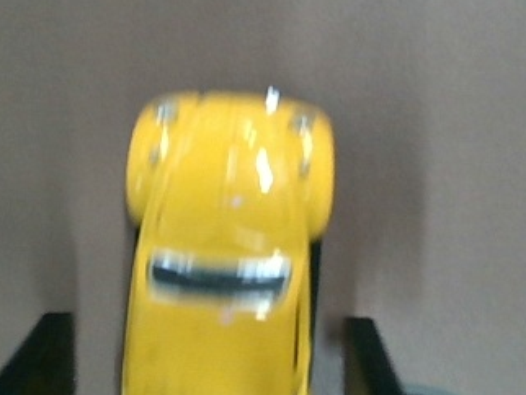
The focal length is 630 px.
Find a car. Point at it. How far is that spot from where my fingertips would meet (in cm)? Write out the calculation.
Where the fingertips would meet: pixel (212, 343), depth ≈ 16.4 cm
Car: pixel (224, 309), depth ≈ 12.9 cm
Forward = object depth - fingertip depth = 12.9 - 16.4 = -3.5 cm
Right of the fingertips ≈ 0.5 cm
Down from the fingertips ≈ -2.0 cm
Distance = √(forward² + right² + down²) = √((-3.5)² + 0.5² + (-2.0)²) = 4.1 cm
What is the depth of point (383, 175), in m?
0.16
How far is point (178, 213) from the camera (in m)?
0.13
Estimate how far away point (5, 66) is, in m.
0.16
